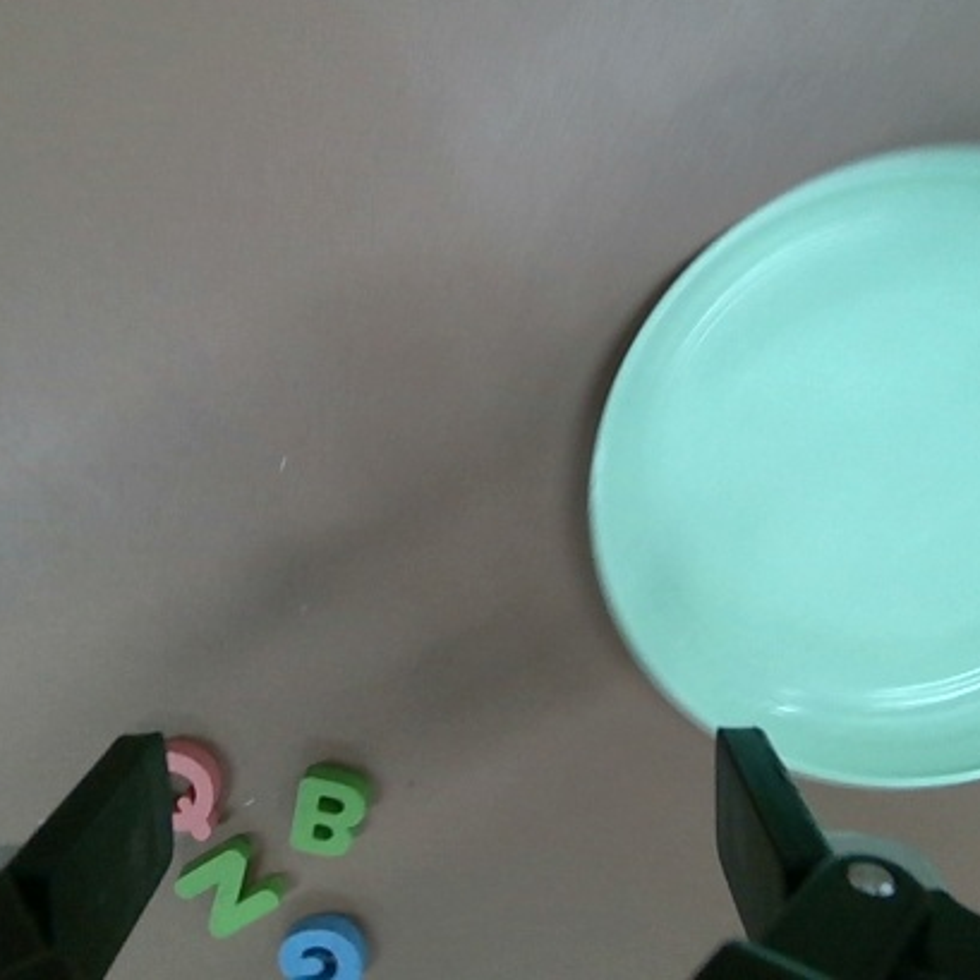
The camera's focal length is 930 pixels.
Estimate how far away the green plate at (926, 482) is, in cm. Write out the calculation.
Real size ≈ 19.8 cm
Edges: (927, 149), (927, 784)
Size in the image = 784 - 149 = 635 px
Distance = focal length × real size / size in the image = 930 × 19.8 / 635 = 29.0 cm
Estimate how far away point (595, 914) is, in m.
0.341
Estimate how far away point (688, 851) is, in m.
0.333
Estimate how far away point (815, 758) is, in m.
0.297
